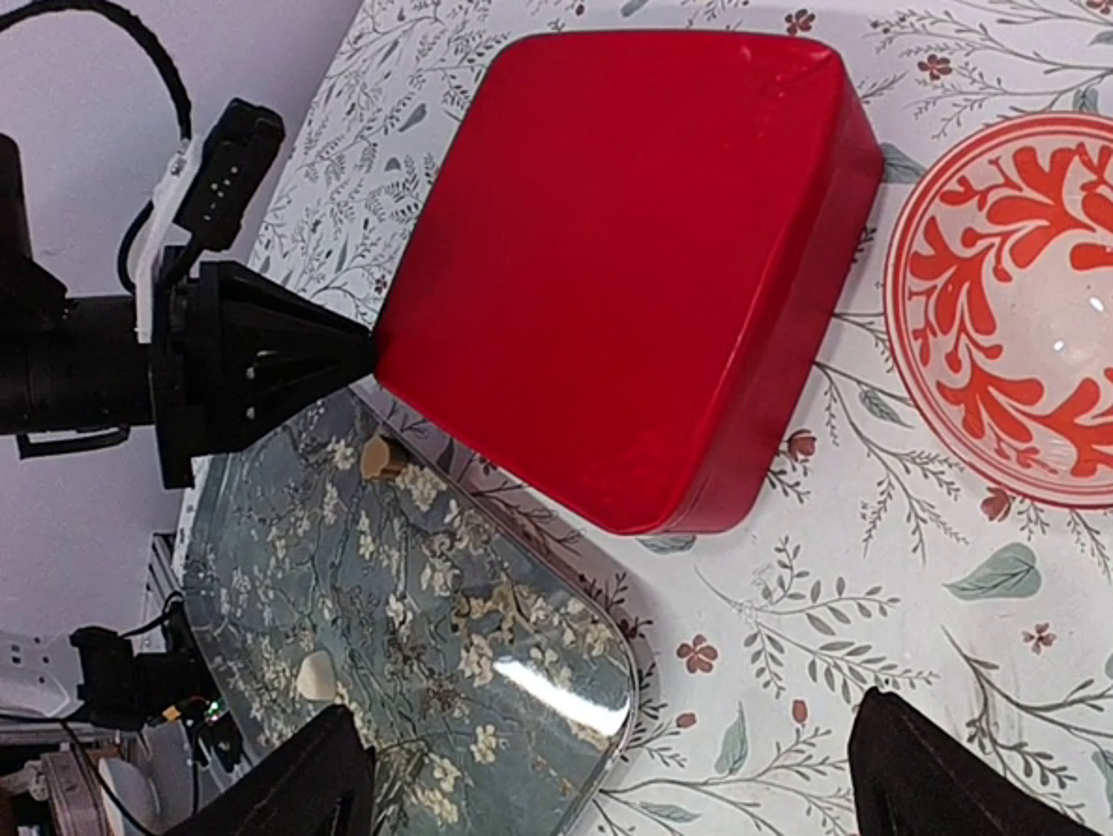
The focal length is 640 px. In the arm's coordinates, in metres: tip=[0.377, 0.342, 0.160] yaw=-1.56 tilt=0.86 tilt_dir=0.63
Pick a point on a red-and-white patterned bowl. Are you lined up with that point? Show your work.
Red-and-white patterned bowl: at (1050, 306)
Spot straight below the gripper: (841, 630)
Error right in the image ≈ 0.089 m
Error up in the image ≈ 0.101 m
Image right, in the arm's axes = (cos(yaw), sin(yaw)) = (cos(-1.56), sin(-1.56)) = (0.011, -1.000)
Image up, in the arm's axes = (-sin(yaw), cos(yaw)) = (1.000, 0.011)
Move = error right * image right + error up * image up = 0.089 * (0.011, -1.000) + 0.101 * (1.000, 0.011) = (0.102, -0.088) m
Goal = tip + move = (0.377, 0.342) + (0.102, -0.088) = (0.479, 0.254) m
Length of the move = sqrt(0.102^2 + (-0.088)^2) = 0.135 m
Lined up (within 0.02 m)? 0.135 >= 0.02, so no
